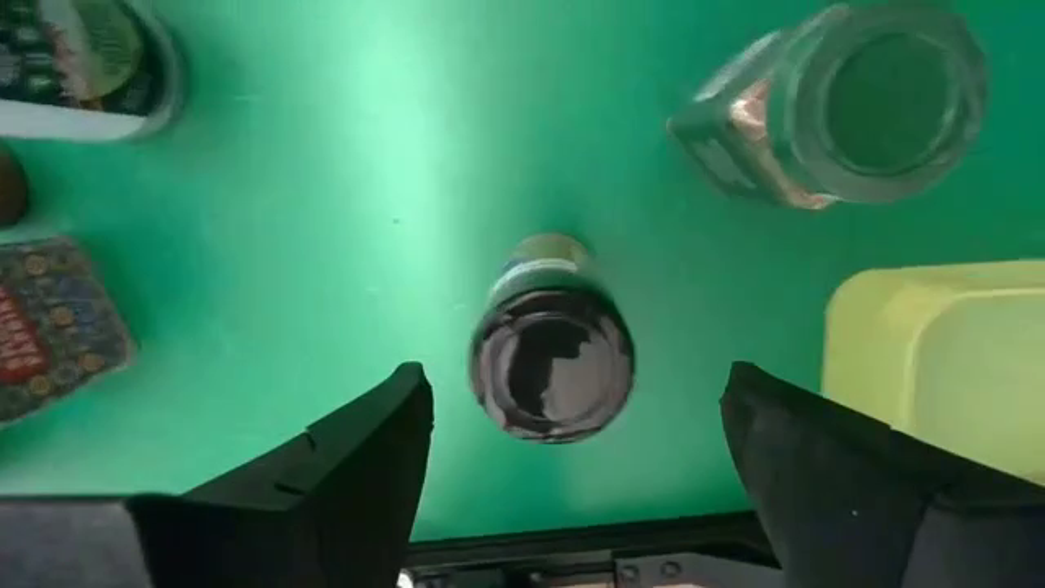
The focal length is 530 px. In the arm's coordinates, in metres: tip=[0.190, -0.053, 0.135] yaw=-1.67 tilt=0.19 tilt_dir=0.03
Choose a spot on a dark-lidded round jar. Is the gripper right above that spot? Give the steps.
Dark-lidded round jar: at (549, 360)
Where the gripper would land: (571, 366)
Offset right in the picture: about -0.005 m
Offset up in the picture: about 0.001 m
Picture right, in the arm's axes = (cos(yaw), sin(yaw)) = (cos(-1.67), sin(-1.67)) = (-0.099, -0.995)
Picture up, in the arm's axes = (-sin(yaw), cos(yaw)) = (0.995, -0.099)
Move = offset right * picture right + offset up * picture up = -0.005 * (-0.099, -0.995) + 0.001 * (0.995, -0.099) = (0.001, 0.005) m
Target = tip + move = (0.190, -0.053) + (0.001, 0.005) = (0.191, -0.048) m
Length of the move = sqrt(0.001^2 + 0.005^2) = 0.005 m
Lined up (within 0.02 m)? 0.005 < 0.02, so yes
